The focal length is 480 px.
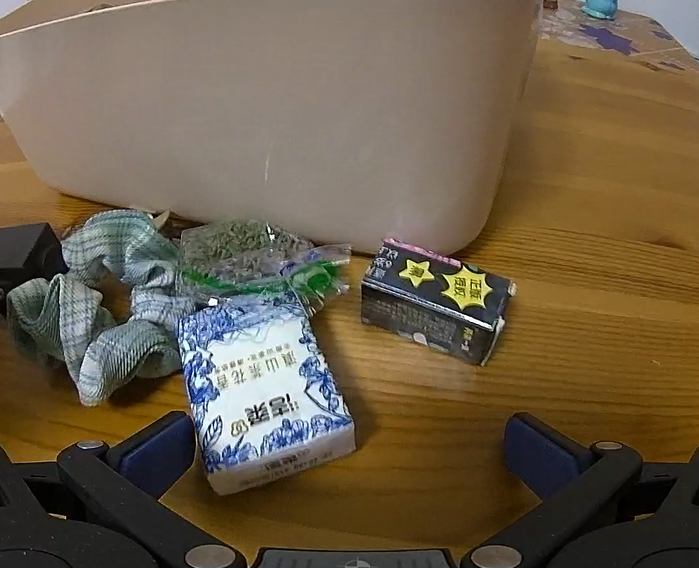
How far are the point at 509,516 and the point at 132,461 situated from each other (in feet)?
0.368

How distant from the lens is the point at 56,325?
154 mm

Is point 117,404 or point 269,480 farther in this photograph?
point 117,404

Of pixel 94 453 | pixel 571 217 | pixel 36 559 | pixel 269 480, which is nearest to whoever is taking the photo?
pixel 36 559

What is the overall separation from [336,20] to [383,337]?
0.115 meters

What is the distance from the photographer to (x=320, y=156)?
0.163 m

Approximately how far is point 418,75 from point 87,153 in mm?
169

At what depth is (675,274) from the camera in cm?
19.5

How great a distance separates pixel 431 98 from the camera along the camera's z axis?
0.135 m

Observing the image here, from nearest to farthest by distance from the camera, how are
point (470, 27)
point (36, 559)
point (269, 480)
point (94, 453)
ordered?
point (36, 559)
point (94, 453)
point (470, 27)
point (269, 480)

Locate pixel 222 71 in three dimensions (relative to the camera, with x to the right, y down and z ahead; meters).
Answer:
(-0.041, -0.069, 0.143)

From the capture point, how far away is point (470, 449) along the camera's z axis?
5.97 inches

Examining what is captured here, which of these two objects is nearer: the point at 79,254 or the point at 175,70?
the point at 175,70

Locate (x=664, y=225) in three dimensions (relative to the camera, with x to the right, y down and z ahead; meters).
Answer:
(0.167, -0.033, 0.217)

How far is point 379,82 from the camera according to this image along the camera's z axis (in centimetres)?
13.3

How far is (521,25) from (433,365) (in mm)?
121

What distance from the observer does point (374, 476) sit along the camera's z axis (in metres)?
0.148

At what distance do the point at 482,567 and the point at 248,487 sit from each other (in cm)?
10.4

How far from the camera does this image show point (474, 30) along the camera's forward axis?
0.385ft

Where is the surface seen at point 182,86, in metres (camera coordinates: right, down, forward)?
(-0.058, -0.070, 0.153)

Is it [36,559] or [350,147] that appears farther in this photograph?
[350,147]

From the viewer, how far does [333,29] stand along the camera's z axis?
122 millimetres

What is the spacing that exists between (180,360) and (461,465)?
107 mm
